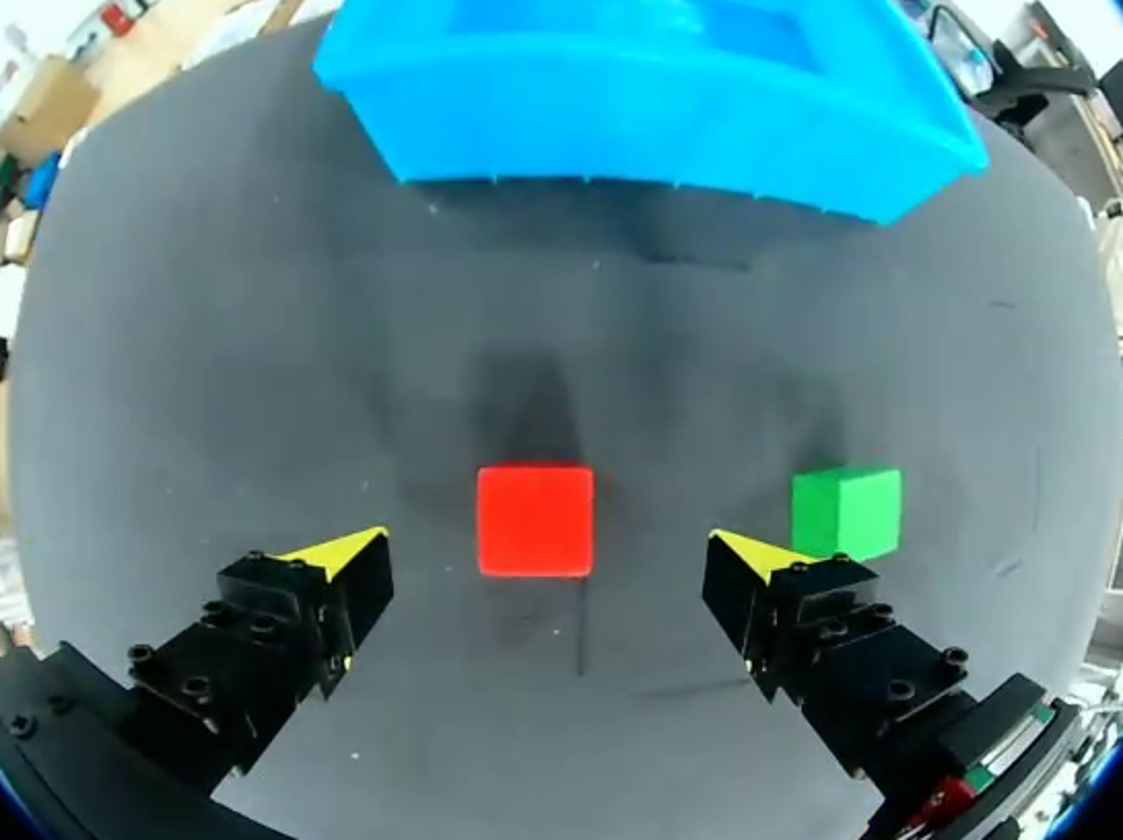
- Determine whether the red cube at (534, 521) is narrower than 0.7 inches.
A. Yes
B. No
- B
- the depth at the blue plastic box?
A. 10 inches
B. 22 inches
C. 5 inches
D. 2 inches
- C
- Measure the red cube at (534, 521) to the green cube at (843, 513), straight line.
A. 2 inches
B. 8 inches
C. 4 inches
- C
